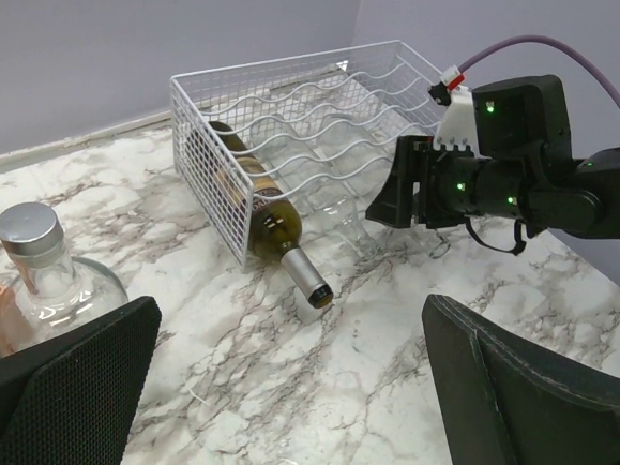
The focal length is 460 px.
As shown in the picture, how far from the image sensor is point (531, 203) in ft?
1.312

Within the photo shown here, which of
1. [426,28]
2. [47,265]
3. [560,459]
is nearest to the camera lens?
[560,459]

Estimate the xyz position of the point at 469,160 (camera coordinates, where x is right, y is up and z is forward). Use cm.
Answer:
(16.2, 7.3, 47.1)

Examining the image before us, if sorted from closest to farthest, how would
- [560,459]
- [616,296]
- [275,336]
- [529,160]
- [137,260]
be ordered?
[560,459] → [529,160] → [275,336] → [137,260] → [616,296]

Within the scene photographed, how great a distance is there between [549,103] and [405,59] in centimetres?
52.7

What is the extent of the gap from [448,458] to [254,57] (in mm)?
677

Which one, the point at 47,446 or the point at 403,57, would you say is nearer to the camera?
the point at 47,446

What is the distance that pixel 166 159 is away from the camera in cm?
67.4

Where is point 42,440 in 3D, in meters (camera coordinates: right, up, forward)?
(-0.049, -0.038, 0.083)

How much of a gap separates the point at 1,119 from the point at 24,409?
654 mm

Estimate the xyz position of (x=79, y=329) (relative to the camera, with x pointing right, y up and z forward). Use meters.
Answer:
(-0.055, -0.023, 0.109)

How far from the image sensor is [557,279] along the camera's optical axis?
651 mm

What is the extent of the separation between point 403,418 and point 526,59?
1.801 ft

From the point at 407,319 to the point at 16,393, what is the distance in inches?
20.45

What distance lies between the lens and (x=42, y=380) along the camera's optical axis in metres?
0.084

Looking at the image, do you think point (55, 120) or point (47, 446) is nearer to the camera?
point (47, 446)

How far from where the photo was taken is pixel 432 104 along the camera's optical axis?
2.766 feet

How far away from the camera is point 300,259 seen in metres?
0.522

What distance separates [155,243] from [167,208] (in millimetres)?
62

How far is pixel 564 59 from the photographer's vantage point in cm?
65.2

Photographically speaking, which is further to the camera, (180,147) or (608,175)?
(180,147)

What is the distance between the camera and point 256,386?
473 mm

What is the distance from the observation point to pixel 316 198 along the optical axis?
26.45 inches
